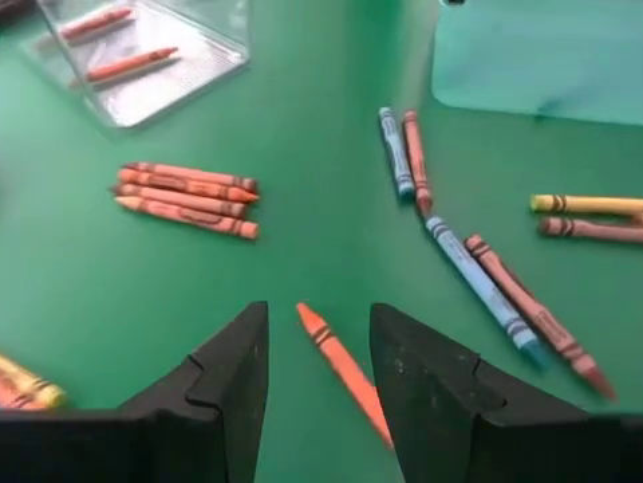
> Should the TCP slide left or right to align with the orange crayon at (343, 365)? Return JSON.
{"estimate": "right"}
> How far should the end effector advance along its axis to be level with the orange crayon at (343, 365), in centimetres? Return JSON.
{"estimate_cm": 6}
